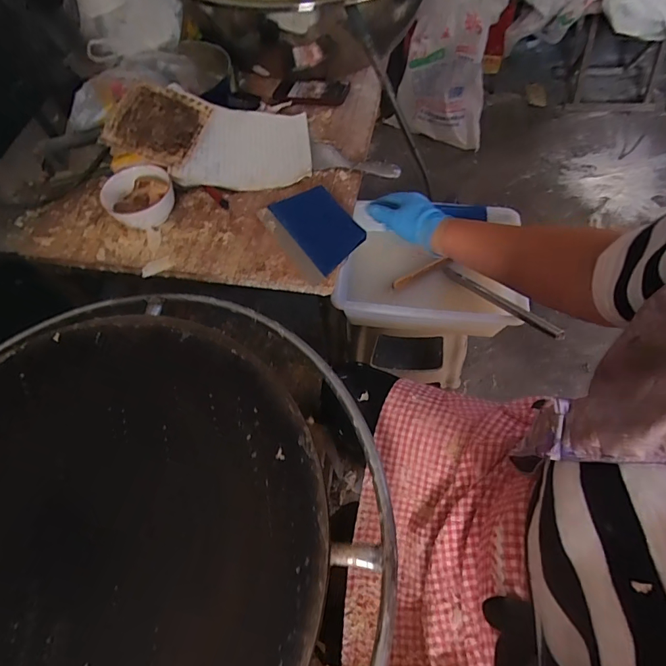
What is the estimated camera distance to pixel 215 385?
1.747 feet

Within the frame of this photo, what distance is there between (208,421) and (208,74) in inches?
36.14

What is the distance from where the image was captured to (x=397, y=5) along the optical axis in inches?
33.17

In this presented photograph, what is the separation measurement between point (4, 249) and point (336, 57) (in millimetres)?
791

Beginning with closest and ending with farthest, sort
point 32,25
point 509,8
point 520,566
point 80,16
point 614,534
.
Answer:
point 614,534
point 520,566
point 32,25
point 80,16
point 509,8

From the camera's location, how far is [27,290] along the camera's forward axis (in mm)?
1110

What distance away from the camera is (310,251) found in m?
0.668

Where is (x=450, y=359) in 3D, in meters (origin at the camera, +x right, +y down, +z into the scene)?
(0.289, 0.066, 1.013)

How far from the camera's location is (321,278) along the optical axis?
0.635 metres

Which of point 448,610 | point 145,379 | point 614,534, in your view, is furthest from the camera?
point 145,379

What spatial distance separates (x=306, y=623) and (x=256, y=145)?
763 mm

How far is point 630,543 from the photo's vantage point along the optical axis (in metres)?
0.222

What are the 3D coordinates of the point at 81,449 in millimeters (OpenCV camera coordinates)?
(-310, 143, 508)

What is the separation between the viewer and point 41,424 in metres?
0.531

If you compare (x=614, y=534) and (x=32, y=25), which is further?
(x=32, y=25)

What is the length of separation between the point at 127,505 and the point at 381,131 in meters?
1.788

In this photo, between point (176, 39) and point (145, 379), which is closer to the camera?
point (145, 379)

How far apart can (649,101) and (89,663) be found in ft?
6.649

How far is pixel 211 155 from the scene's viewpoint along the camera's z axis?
2.496 feet

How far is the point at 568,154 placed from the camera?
1.444 metres

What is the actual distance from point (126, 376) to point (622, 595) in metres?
0.555

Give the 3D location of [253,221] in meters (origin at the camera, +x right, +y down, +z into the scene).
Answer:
(-0.138, -0.192, 0.708)

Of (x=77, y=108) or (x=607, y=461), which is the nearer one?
(x=607, y=461)
